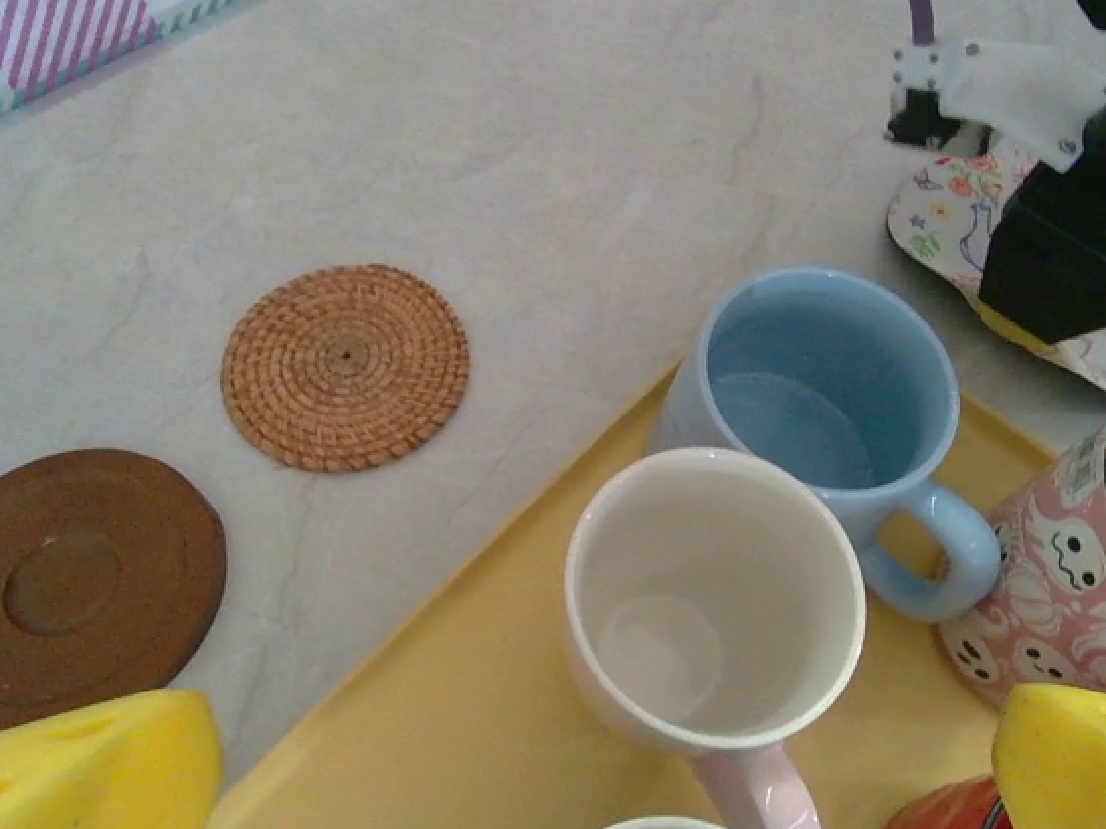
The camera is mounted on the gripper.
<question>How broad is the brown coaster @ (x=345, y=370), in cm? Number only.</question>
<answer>10.7</answer>
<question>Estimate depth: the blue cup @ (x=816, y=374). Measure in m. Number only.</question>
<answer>0.334</answer>
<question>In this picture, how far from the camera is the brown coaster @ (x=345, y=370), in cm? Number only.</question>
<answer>34.2</answer>
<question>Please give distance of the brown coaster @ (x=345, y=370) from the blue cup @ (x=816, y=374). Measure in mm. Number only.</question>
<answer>205</answer>
